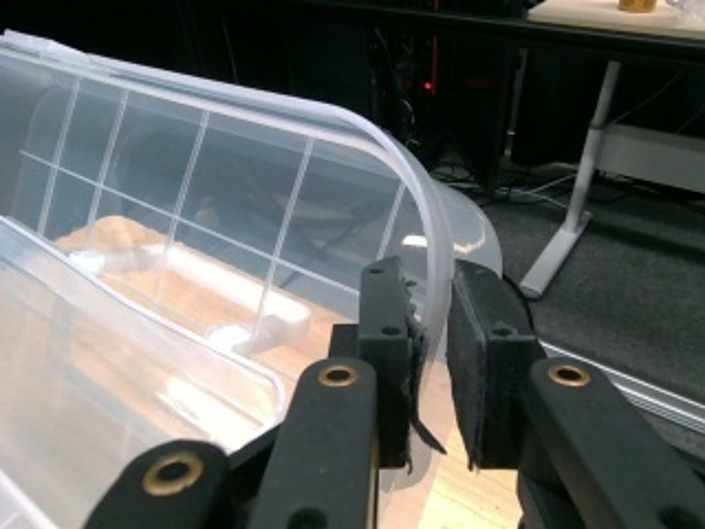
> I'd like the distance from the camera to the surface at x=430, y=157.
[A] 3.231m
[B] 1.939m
[B]
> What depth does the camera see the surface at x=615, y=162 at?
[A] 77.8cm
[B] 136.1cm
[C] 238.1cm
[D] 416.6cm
[B]
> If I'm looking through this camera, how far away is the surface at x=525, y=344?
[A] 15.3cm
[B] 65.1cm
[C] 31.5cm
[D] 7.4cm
[D]
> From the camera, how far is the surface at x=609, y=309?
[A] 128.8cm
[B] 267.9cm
[A]
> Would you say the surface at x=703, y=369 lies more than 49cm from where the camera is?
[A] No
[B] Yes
[B]
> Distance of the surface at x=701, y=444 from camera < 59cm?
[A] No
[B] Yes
[A]
